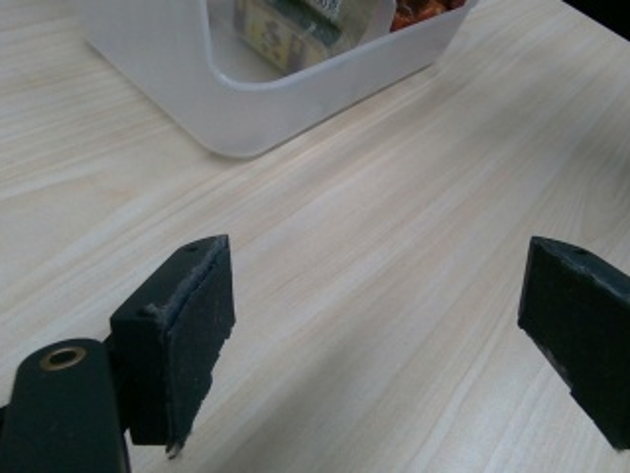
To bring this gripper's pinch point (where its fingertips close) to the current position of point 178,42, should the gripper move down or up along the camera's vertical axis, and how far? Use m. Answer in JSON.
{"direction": "up", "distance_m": 0.082}

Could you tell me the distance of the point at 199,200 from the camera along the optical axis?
0.20m

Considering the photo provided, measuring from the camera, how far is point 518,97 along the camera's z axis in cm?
32.0

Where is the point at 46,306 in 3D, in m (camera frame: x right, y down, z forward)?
(-0.095, 0.025, 0.156)

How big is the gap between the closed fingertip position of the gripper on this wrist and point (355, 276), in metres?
0.08

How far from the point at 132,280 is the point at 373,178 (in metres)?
0.13

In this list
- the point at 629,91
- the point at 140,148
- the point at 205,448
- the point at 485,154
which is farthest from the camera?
the point at 629,91

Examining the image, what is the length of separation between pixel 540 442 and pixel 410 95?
21.7cm

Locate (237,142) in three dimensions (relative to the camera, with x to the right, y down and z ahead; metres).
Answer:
(-0.035, -0.043, 0.197)

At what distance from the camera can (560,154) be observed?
28.8 centimetres

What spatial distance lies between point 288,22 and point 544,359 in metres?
0.22

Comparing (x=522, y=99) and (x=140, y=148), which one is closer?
(x=140, y=148)

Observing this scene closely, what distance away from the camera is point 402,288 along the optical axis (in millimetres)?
193

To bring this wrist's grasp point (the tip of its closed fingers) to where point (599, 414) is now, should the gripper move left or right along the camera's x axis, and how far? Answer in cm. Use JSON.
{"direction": "right", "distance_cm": 3.5}

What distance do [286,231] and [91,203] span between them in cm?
8.2

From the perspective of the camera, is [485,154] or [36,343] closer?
[36,343]

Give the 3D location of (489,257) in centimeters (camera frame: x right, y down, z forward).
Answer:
(9.0, 1.1, 21.6)

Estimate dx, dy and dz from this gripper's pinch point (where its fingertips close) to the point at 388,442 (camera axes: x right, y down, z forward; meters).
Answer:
(0.010, 0.067, 0.041)

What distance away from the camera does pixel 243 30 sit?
0.27 metres

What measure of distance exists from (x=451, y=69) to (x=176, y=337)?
31.8 cm

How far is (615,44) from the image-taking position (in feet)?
1.40

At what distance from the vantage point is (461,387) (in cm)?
17.1

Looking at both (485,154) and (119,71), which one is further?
(485,154)

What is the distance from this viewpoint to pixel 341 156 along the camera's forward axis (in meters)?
0.23

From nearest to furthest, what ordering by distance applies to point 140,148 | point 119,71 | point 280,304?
1. point 280,304
2. point 140,148
3. point 119,71

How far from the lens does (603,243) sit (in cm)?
24.3

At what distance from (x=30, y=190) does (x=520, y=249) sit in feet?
0.77
